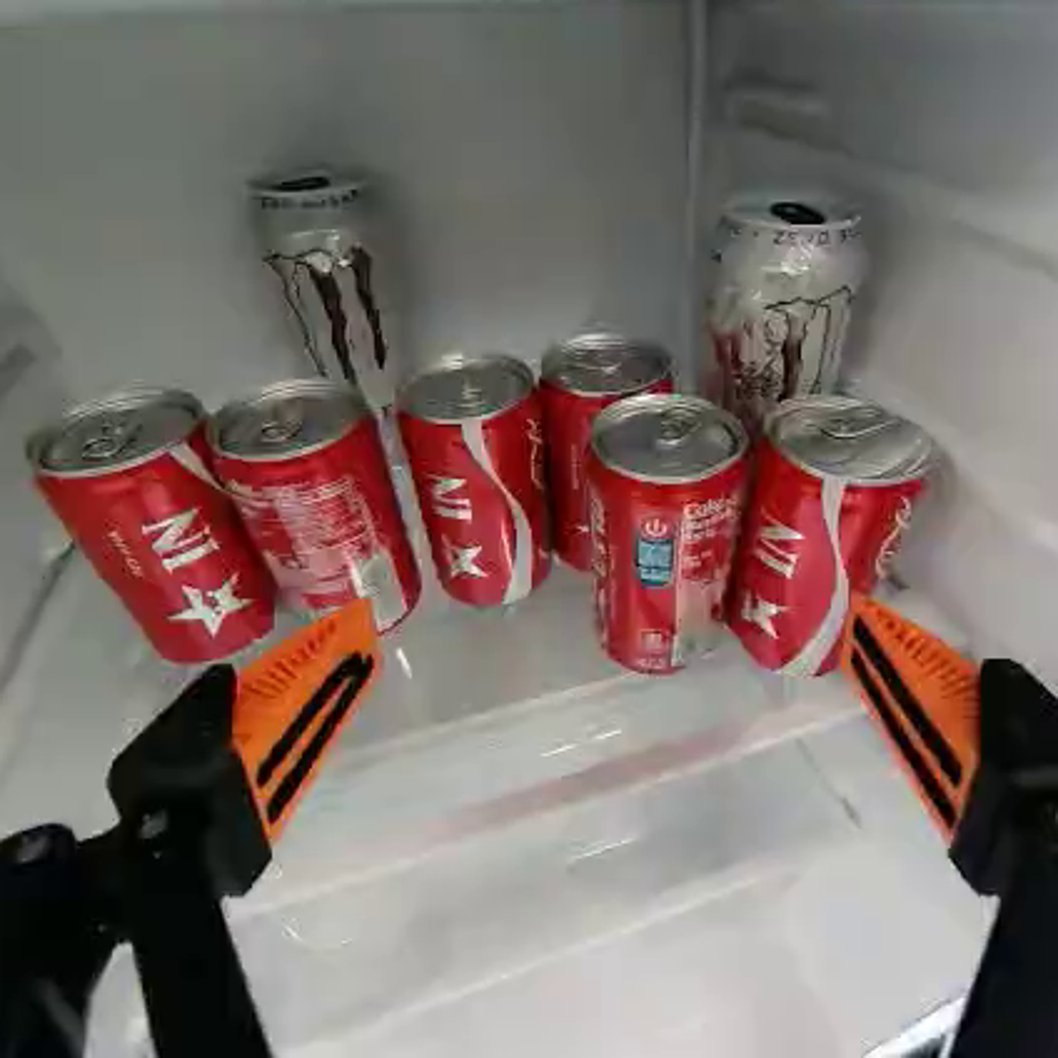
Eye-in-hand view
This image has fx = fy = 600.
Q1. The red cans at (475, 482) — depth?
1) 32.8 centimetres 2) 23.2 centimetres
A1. 2

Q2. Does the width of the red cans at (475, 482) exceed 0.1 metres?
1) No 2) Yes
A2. 1

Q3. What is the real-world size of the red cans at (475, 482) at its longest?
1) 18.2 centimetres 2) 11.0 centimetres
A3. 2

